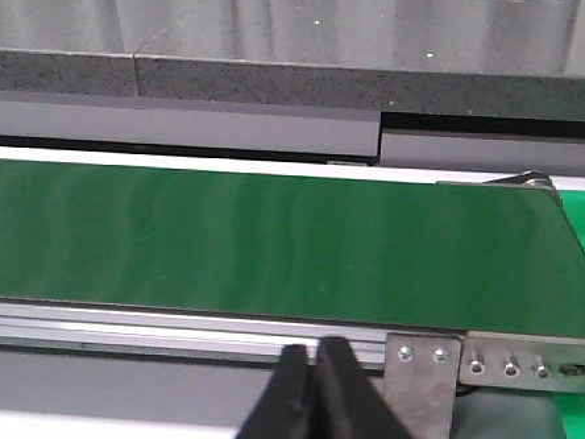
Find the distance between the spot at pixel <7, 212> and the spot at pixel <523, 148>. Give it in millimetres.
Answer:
Close to 412 mm.
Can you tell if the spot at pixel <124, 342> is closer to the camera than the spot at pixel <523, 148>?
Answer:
yes
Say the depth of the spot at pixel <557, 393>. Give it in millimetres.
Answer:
Estimated at 294 mm.
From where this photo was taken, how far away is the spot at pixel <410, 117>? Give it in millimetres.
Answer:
Approximately 562 mm.
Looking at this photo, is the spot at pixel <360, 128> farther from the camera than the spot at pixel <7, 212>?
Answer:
yes
